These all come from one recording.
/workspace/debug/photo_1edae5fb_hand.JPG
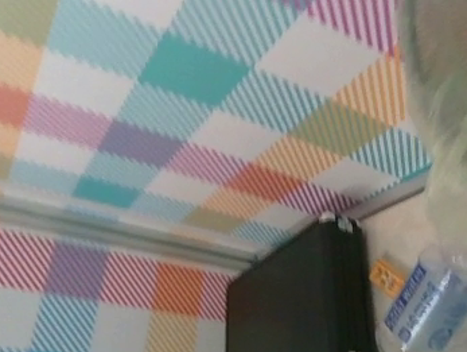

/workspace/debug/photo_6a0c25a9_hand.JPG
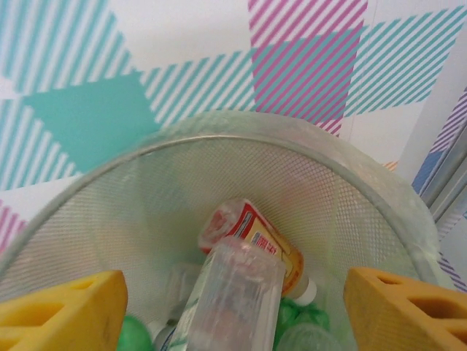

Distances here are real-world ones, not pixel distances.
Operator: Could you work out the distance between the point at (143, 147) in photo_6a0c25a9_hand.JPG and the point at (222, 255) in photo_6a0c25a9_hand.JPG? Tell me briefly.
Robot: They're about 0.110m apart.
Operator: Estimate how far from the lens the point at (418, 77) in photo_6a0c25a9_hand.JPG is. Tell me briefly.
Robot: Its depth is about 0.266m.
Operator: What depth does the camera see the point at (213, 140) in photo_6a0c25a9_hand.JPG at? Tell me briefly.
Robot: 0.246m.
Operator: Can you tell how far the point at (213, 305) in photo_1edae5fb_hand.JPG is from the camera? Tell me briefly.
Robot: Its depth is about 0.976m.
